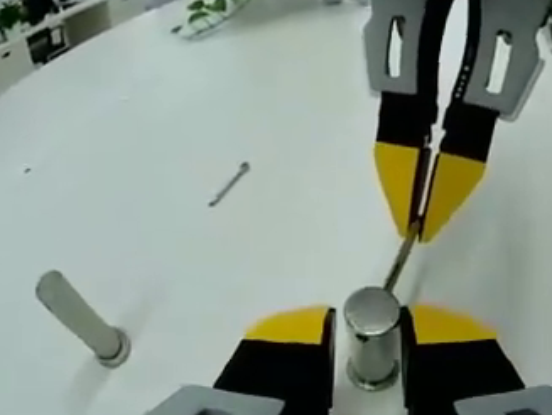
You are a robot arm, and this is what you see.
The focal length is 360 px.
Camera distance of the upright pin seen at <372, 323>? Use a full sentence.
The camera is separated from the upright pin seen at <372, 323> by 11.4 cm.
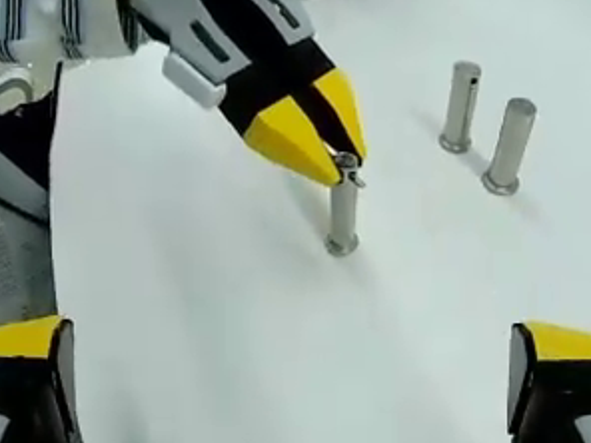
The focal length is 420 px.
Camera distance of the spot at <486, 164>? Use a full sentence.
The camera is separated from the spot at <486, 164> by 28.3 cm.
